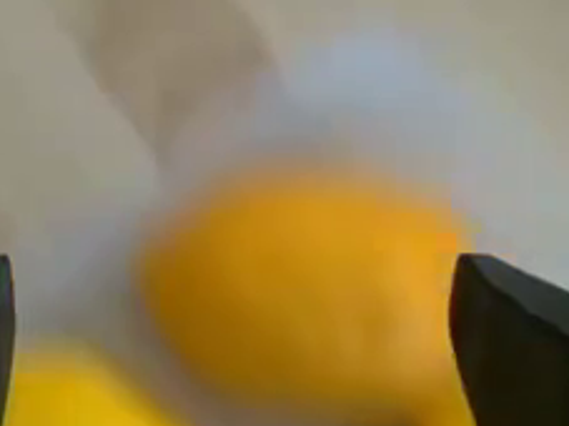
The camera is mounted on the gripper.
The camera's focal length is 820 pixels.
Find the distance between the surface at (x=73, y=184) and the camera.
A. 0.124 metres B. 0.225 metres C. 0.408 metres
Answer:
B.
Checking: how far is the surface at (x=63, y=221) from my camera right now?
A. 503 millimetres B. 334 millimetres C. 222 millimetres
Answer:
C.
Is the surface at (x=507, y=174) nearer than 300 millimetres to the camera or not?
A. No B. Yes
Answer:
B.
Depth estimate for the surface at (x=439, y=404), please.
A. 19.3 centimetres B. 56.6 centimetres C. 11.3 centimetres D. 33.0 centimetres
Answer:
A.
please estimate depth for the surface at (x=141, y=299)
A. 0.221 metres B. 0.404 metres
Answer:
A.
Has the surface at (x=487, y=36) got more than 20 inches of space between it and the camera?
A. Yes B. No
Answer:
B.
